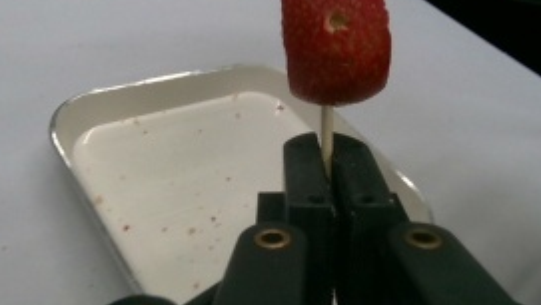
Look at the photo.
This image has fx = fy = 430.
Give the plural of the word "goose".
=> Geese
What's the distance to the small metal tray located at (x=154, y=176) from the camera position in m? Format: JSON
=> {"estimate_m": 0.207}
Checking: how far is pixel (x=250, y=120) from my camera right now in m? Format: JSON
=> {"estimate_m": 0.258}
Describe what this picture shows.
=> A black robotic gripper holds a thin stick with a red piece of food on it, above a white tray scattered with small reddish specks on a pale surface.
How far does the camera sit from pixel (x=364, y=116) in m? Format: JSON
=> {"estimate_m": 0.304}
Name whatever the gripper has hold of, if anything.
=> A thin wooden stick
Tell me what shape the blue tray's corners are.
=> Rounded, but the tray is white, not blue
